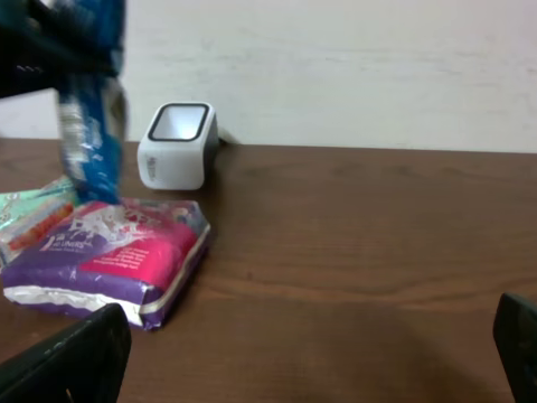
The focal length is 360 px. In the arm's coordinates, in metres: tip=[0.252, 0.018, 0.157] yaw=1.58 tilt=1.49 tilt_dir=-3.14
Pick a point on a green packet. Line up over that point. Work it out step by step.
Green packet: at (6, 206)
Spot straight below the gripper: below the image
Offset right in the image ≈ -0.329 m
Offset up in the image ≈ 0.274 m
Image right, in the arm's axes = (cos(yaw), sin(yaw)) = (cos(1.58), sin(1.58)) = (-0.009, 1.000)
Image up, in the arm's axes = (-sin(yaw), cos(yaw)) = (-1.000, -0.009)
Move = offset right × image right + offset up × image up = -0.329 × (-0.009, 1.000) + 0.274 × (-1.000, -0.009) = (-0.271, -0.331) m
Goal = tip + move = (0.252, 0.018) + (-0.271, -0.331) = (-0.019, -0.313) m
Distance to move = √((-0.271)² + (-0.331)²) = 0.428 m
Already lined up (within 0.02 m)? 0.428 ≥ 0.02, so no
